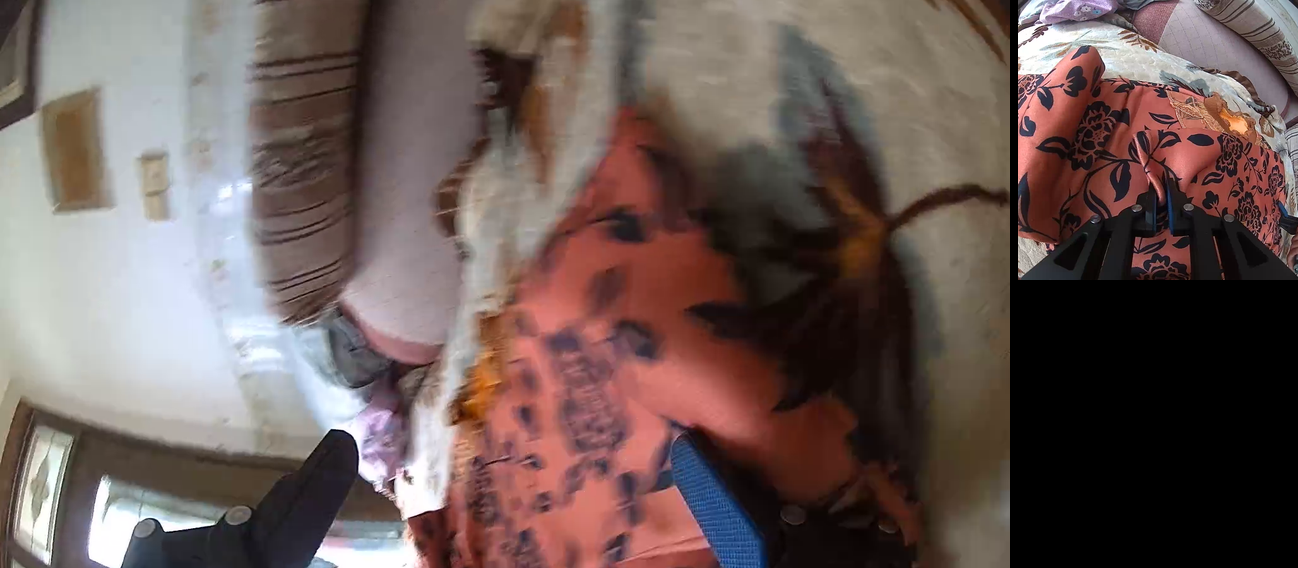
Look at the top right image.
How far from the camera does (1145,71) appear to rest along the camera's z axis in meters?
0.210

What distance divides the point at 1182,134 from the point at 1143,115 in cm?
4.9

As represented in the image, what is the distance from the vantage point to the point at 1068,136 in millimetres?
81

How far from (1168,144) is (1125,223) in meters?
0.084

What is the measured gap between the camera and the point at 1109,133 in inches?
4.71

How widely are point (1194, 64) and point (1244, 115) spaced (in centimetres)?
19.1

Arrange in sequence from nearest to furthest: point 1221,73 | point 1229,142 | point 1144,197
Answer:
point 1144,197, point 1229,142, point 1221,73

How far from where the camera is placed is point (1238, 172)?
6.78 inches

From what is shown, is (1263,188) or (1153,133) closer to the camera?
(1153,133)

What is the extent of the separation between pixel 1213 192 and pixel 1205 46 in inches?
14.75

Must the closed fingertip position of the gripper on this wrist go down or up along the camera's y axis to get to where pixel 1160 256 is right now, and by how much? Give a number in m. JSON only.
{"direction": "down", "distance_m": 0.068}

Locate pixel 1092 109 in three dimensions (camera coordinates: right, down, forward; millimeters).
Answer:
(-70, -34, 127)

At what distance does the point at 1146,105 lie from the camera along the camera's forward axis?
0.521ft

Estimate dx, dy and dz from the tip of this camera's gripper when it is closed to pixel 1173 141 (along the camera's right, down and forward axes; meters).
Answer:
(0.015, -0.041, 0.004)

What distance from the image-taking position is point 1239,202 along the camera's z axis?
0.148 metres

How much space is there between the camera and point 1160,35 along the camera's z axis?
28.0 centimetres

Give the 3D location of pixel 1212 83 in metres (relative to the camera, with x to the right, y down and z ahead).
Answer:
(0.136, -0.142, 0.289)

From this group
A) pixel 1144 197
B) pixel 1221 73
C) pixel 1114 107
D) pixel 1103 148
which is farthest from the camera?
pixel 1221 73

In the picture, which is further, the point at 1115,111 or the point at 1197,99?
the point at 1197,99

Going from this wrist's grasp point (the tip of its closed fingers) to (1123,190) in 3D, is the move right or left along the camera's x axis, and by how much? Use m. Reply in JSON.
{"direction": "left", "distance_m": 0.031}

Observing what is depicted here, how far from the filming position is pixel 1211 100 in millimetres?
211

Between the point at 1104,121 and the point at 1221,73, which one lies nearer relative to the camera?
the point at 1104,121

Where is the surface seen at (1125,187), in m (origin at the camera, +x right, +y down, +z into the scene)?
(-0.030, 0.042, 0.111)

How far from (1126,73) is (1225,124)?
0.183m

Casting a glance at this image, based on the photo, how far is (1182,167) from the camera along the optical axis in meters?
0.117

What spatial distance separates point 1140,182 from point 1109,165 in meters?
0.032

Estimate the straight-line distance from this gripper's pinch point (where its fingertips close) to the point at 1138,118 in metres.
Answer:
0.074
